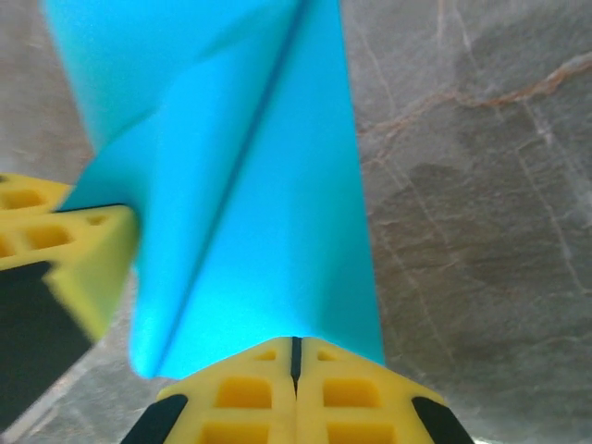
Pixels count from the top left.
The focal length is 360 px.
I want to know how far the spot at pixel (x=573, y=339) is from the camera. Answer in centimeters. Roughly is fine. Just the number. 7
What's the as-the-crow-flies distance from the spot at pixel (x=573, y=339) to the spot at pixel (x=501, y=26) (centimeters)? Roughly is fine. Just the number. 6
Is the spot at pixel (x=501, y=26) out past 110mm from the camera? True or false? False.
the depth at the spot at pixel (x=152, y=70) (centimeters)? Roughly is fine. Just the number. 10
